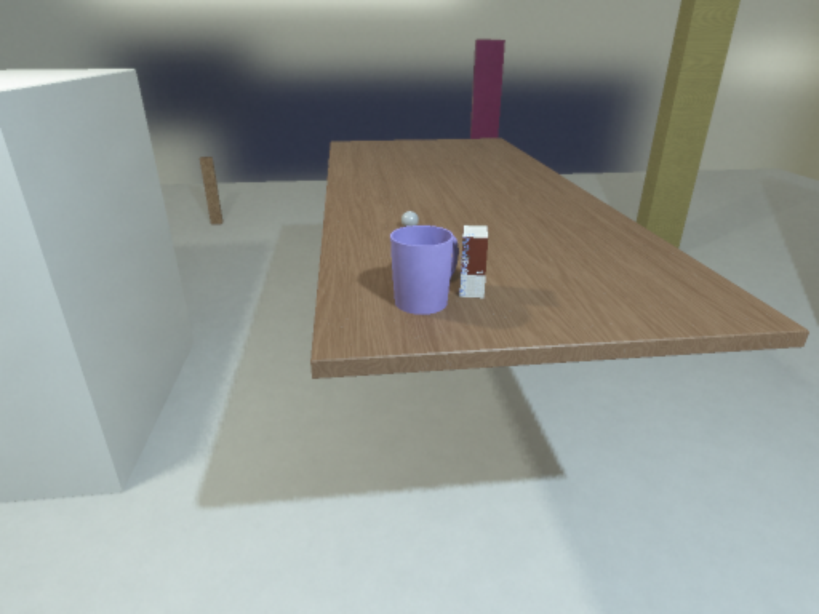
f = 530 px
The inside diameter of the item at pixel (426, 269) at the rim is 8.9 centimeters.
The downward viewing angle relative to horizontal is 27°.
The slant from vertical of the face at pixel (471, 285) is 0°.
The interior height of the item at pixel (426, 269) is 10.9 centimeters.
